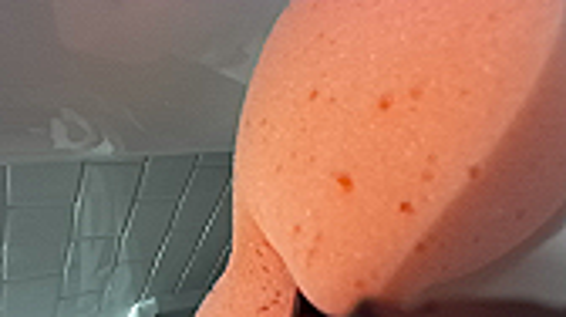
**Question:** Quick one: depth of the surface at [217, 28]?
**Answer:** 18.5 centimetres

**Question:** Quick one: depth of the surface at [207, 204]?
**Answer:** 56.4 centimetres

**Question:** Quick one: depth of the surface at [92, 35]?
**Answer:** 15.9 centimetres

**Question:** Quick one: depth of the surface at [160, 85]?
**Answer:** 19.7 centimetres

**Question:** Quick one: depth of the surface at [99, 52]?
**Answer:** 16.7 centimetres

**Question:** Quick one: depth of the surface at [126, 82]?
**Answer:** 18.6 centimetres

